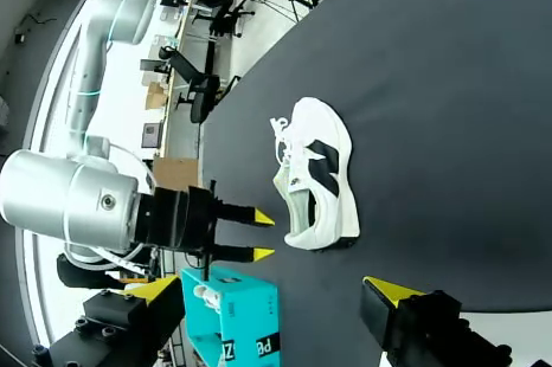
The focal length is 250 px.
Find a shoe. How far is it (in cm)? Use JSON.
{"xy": [316, 187], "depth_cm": 38.5}
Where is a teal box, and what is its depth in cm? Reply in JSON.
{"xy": [241, 329], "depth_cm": 51.6}
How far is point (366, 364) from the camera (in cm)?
34.3
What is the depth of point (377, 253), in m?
0.367
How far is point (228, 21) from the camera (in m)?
2.979
